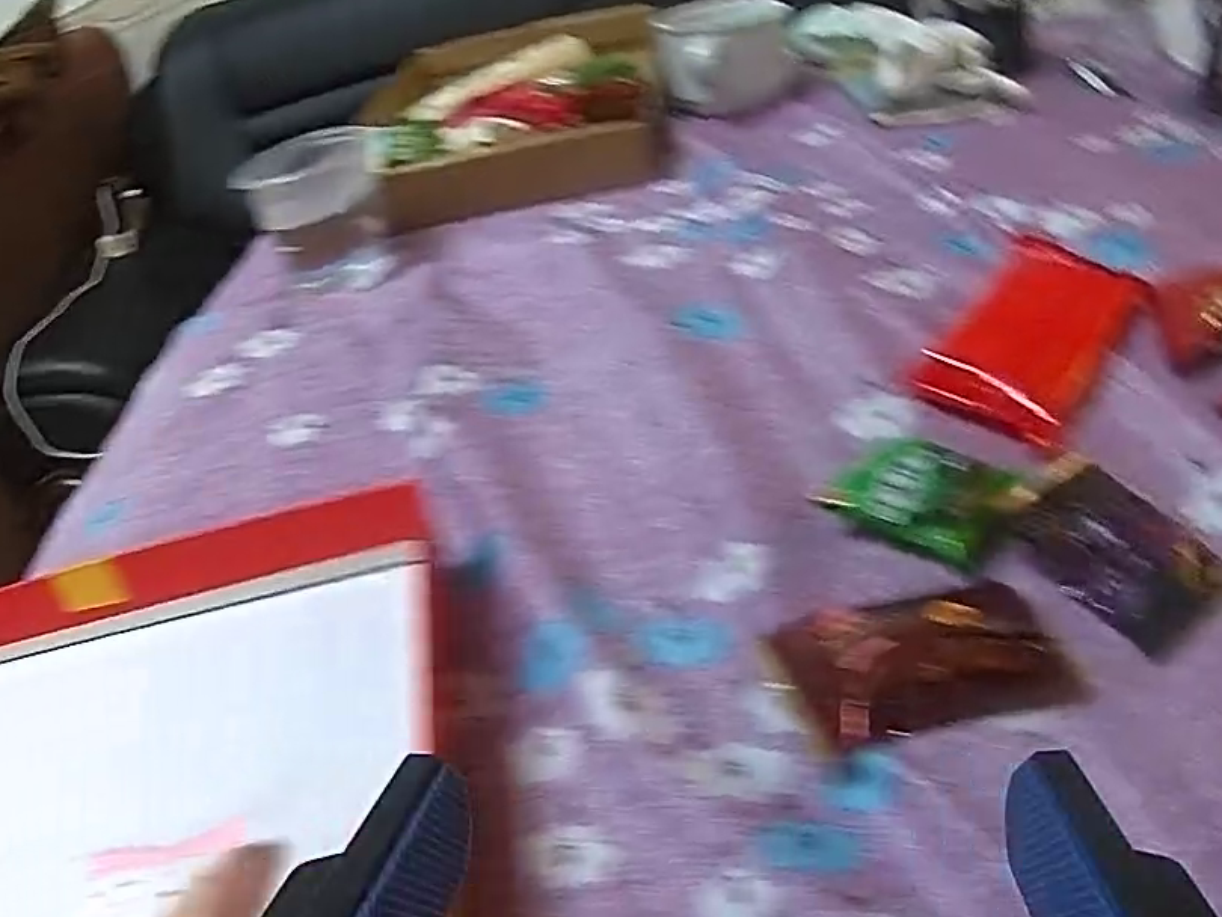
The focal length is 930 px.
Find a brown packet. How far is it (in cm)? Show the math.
Pixel: (927, 665)
Edge pixels: (905, 599), (936, 728)
Size in the image = √((936 - 905)² + (728 - 599)²) = 133 px
True size ≈ 3.3 cm
Distance from the camera = focal length × true size / size in the image = 930 × 3.3 / 133 = 23.1 cm
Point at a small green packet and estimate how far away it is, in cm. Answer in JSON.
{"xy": [919, 499], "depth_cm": 25.5}
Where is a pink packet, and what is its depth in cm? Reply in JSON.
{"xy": [157, 884], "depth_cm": 19.1}
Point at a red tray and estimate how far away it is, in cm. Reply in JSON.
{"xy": [74, 590], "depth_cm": 24.8}
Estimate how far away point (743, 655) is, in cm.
23.9
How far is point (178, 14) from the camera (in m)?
1.39
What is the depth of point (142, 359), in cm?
109.1
